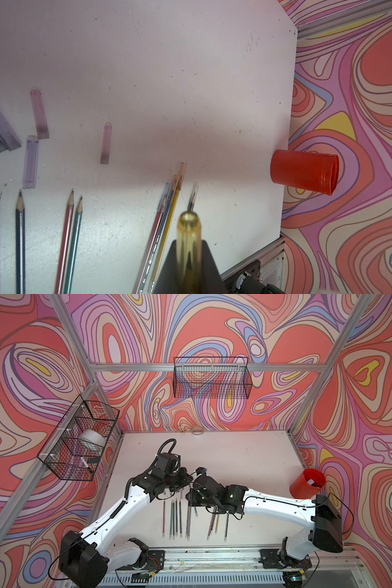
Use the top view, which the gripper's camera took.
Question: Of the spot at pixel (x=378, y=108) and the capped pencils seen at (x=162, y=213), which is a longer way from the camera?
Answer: spot at pixel (x=378, y=108)

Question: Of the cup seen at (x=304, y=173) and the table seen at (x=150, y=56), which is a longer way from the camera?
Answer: cup

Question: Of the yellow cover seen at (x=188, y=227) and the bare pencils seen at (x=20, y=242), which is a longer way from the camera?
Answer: bare pencils

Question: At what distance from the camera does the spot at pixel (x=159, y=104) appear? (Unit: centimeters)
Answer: 29

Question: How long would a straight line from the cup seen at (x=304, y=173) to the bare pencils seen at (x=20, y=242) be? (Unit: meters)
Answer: 0.59

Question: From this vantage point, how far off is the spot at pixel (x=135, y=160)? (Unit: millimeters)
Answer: 268

